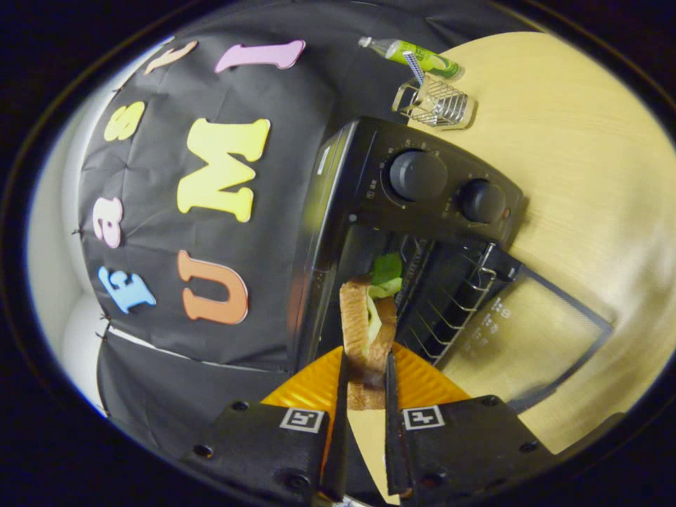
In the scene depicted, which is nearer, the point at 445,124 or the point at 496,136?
the point at 496,136

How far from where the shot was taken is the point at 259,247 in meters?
0.666

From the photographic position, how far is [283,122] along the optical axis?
1.751 feet

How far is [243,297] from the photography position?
718 millimetres

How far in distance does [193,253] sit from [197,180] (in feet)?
0.879

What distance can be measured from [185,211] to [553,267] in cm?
85.7

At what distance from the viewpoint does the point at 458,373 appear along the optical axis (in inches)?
8.89

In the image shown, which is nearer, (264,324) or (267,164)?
(267,164)

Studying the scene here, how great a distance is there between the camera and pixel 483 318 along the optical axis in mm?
217

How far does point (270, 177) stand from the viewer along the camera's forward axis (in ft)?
1.960

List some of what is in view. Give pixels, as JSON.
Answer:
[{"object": "pale wood-grain tabletop", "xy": [600, 183]}, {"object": "plain white wall", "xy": [46, 232]}]

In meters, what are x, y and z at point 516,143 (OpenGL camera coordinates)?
(0.213, 0.161, -0.180)

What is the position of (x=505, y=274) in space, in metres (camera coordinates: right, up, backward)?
(0.154, -0.022, -0.167)

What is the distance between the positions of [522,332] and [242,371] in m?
1.080

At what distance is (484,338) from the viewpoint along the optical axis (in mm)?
208

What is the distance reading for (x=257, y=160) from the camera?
22.71 inches

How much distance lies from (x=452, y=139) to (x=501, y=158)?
0.434 feet

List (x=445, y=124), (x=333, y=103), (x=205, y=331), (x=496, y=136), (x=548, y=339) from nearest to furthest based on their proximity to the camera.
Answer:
(x=548, y=339) < (x=496, y=136) < (x=445, y=124) < (x=333, y=103) < (x=205, y=331)
